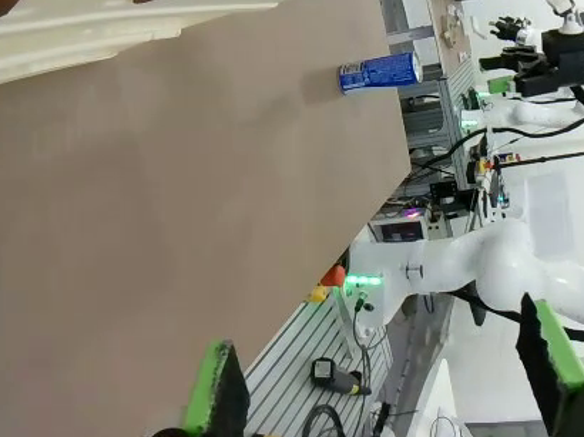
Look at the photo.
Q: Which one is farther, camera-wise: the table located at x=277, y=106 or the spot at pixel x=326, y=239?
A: spot at pixel x=326, y=239
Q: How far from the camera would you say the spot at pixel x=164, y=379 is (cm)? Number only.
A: 44.0
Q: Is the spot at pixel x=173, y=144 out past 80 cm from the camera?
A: No.
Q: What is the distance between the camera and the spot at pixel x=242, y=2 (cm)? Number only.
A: 29.0
